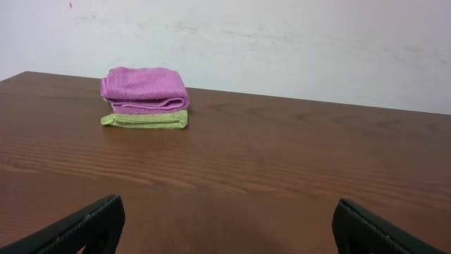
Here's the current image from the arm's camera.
How far should you strafe to line up with the purple cloth at (144, 90), in mm? No need to be exact. Use a full sentence. -> The lateral move that lines the hand up with the purple cloth at (144, 90) is 155 mm to the left.
How far should you strafe to line up with the lime-green cloth at (168, 120), in mm? No need to be exact. Use a full sentence. -> The lateral move that lines the hand up with the lime-green cloth at (168, 120) is 113 mm to the left.
In the direction the fingers point, how far is the purple cloth at (144, 90) ahead of the jaws, in mm? No need to be exact. Use a full sentence. -> The fingertips would come level with the purple cloth at (144, 90) after a forward move of 346 mm.
Is the lime-green cloth at (168, 120) beyond where the jaws end up after a 650 mm advance along their pointing direction? (yes/no) -> no
